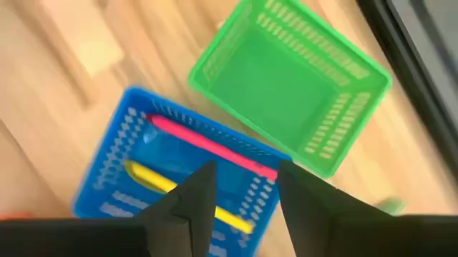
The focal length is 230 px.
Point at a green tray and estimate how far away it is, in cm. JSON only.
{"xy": [290, 81], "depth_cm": 25.6}
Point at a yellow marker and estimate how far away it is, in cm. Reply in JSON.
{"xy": [155, 179], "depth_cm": 22.1}
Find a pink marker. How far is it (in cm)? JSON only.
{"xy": [207, 145], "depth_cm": 21.5}
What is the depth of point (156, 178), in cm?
22.2
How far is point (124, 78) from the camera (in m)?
0.23
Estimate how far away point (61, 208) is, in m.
0.23
